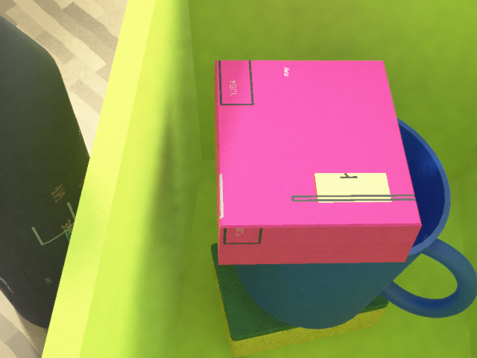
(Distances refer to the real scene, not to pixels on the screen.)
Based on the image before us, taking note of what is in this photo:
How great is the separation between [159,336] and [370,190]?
0.144m

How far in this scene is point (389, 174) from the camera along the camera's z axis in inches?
11.15

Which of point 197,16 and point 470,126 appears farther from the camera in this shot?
point 470,126

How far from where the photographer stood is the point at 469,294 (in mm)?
340

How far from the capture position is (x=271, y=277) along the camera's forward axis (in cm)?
35.5

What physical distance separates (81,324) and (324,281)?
15.2 cm

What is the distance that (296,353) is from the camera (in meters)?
0.424

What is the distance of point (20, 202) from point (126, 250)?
7.2cm

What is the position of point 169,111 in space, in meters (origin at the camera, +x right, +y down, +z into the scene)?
(-0.033, -0.032, 0.333)

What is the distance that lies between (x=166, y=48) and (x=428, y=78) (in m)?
0.165

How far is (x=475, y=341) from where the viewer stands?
416 mm

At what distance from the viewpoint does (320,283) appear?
13.20 inches

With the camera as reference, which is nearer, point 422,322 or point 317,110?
point 317,110

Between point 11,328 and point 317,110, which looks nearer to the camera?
point 317,110

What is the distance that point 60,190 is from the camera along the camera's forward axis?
319 millimetres

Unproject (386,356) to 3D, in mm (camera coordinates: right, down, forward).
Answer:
(89, 107, 423)

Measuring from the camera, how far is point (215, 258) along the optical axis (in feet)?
1.363

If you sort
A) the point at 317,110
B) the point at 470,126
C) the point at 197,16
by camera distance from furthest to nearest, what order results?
the point at 470,126 > the point at 197,16 > the point at 317,110

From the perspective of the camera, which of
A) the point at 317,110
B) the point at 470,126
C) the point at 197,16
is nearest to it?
the point at 317,110

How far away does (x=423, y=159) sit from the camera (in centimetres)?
35.3

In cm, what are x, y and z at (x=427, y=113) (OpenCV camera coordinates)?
(11.5, -4.0, 42.6)

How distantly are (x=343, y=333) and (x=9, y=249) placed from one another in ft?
0.680

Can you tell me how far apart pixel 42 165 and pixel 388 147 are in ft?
0.477
